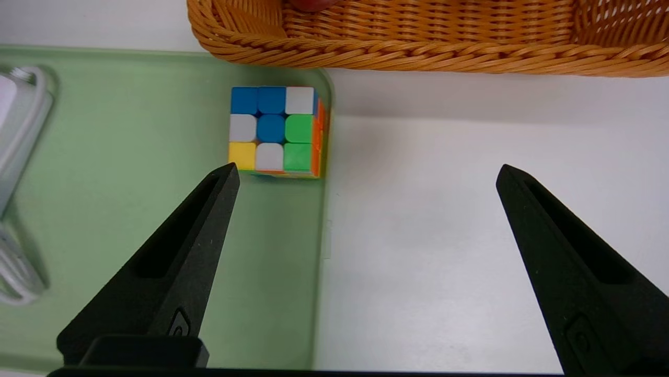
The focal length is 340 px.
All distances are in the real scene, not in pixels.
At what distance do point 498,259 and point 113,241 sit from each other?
1.037 feet

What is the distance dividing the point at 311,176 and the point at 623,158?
0.816ft

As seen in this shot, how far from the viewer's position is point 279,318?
0.272 metres

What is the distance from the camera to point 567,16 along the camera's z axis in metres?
0.258

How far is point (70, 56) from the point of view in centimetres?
30.0

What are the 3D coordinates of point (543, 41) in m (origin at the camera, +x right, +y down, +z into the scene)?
(0.159, -0.117, 0.261)

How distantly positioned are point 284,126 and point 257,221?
0.093 m

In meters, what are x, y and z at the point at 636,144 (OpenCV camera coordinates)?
(0.239, -0.039, 0.270)

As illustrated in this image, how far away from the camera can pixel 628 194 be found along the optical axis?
266 millimetres

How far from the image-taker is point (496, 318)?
263mm

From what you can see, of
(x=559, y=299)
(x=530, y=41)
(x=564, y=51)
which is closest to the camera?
(x=559, y=299)

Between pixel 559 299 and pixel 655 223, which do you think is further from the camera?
pixel 655 223

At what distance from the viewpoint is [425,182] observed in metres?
0.275

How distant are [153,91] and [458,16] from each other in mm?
261

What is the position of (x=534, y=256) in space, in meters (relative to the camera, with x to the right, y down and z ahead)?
(0.059, 0.019, 0.101)

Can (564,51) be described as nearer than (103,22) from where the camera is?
Yes

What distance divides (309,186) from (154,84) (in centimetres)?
16.2

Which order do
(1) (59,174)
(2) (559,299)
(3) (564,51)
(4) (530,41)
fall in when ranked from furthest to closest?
1. (1) (59,174)
2. (4) (530,41)
3. (3) (564,51)
4. (2) (559,299)

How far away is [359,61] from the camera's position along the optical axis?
19.3cm

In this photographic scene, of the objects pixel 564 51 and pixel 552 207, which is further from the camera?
pixel 564 51

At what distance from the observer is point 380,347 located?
0.266m

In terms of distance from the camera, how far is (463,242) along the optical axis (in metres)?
0.269

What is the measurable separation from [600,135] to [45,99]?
463 millimetres
